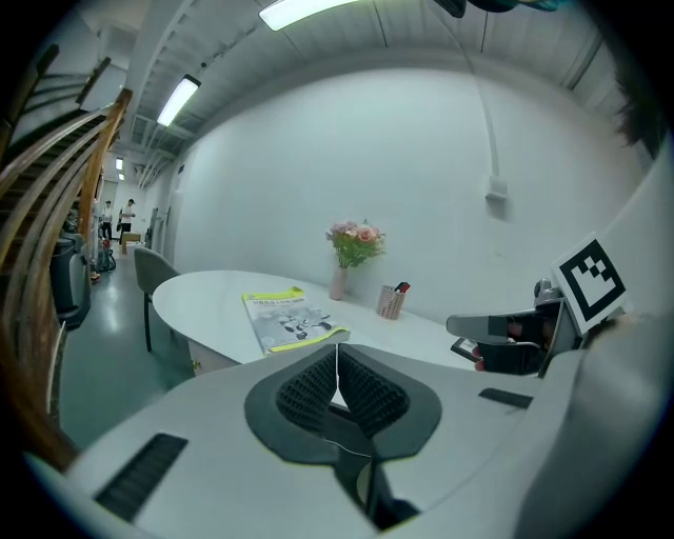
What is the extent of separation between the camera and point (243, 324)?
0.309 metres

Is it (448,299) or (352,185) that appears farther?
(352,185)

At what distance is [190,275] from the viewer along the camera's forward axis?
47.5cm

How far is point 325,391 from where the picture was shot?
0.084 metres

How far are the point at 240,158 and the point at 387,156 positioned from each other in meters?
1.223

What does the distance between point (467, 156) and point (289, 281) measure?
101.1 cm

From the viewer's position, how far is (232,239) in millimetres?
1096

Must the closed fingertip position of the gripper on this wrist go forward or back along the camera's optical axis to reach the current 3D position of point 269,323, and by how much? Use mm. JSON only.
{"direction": "forward", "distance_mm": 206}

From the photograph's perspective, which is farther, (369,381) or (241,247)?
(241,247)

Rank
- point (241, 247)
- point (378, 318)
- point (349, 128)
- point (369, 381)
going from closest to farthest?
point (369, 381)
point (378, 318)
point (349, 128)
point (241, 247)

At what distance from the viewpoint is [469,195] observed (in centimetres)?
52.2

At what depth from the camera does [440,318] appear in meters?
0.580

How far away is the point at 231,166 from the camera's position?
45.08 inches

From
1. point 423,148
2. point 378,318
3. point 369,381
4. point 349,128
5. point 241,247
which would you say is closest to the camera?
point 369,381

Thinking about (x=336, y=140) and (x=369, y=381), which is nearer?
(x=369, y=381)

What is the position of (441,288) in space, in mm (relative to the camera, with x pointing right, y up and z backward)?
(430, -84, -580)

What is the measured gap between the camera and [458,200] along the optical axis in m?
0.541

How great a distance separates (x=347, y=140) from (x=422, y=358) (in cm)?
99.3

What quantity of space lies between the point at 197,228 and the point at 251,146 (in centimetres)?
105.8

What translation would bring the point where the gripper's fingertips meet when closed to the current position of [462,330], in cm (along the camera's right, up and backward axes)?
(13.5, -1.6, -3.6)

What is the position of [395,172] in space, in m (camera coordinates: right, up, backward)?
(0.268, 0.440, -0.637)

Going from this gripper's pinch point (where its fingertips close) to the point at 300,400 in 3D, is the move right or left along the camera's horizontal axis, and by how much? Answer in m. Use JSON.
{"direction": "left", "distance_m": 0.025}

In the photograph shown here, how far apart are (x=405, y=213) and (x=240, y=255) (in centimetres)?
108.3

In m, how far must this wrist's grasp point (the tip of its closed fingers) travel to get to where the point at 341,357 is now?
0.015

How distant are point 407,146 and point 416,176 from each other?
0.169 m

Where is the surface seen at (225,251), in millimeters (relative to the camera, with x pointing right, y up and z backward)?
(-891, 141, -1135)

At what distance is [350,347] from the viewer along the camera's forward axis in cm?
9.9
